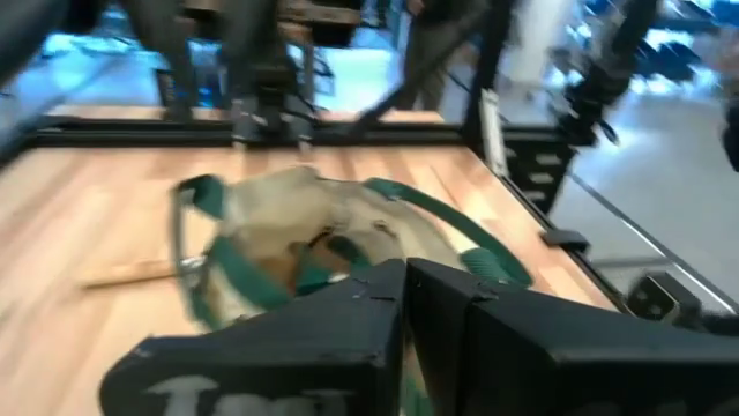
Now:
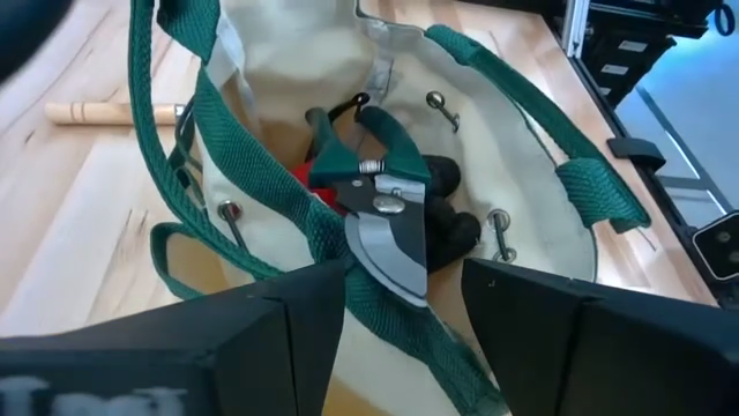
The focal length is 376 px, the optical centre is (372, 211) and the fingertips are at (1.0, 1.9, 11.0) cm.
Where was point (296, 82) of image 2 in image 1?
[280, 227]
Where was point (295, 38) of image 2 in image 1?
[277, 199]
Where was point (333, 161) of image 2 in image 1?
[311, 276]
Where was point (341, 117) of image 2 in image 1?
[316, 245]
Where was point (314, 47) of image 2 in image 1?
[291, 203]
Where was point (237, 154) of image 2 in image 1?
[247, 279]
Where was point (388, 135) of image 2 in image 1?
[351, 253]
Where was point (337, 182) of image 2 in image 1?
[316, 289]
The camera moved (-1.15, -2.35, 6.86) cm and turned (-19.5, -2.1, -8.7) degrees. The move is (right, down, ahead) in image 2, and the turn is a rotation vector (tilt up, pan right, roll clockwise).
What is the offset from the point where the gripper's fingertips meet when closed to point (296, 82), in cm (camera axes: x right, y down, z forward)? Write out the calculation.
Match in image 1: (280, 227)
Lens distortion: small
With the camera's turn undone = (280, 227) rotated by (19.5, 2.1, 8.7) degrees = (299, 82)
Shift in x = 299 - 296 = 3 px, too small to triangulate
Depth by eye ≈ 20.7 cm
Right of the camera = (x - centre x) * depth / focal length = (296 - 372) * 20.7 / 376 = -4.2 cm
Down from the camera = (y - centre y) * depth / focal length = (82 - 211) * 20.7 / 376 = -7.1 cm
Offset = (right, down, depth) - fingertips = (-4.2, -7.1, 20.7) - (1.0, 1.9, 11.0) = (-5.2, -9.0, 9.7) cm
Between the fingers? no
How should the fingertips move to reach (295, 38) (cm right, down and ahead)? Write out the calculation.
Match in image 1: (277, 199)
Lens distortion: small, but the parallax is too slight for a reliable depth
Depth by eye ≈ 20.4 cm
Right of the camera = (x - centre x) * depth / focal length = (295 - 372) * 20.4 / 376 = -4.2 cm
Down from the camera = (y - centre y) * depth / focal length = (38 - 211) * 20.4 / 376 = -9.4 cm
Offset = (right, down, depth) - fingertips = (-4.2, -9.4, 20.4) - (1.0, 1.9, 11.0) = (-5.2, -11.3, 9.4) cm
Between the fingers? no
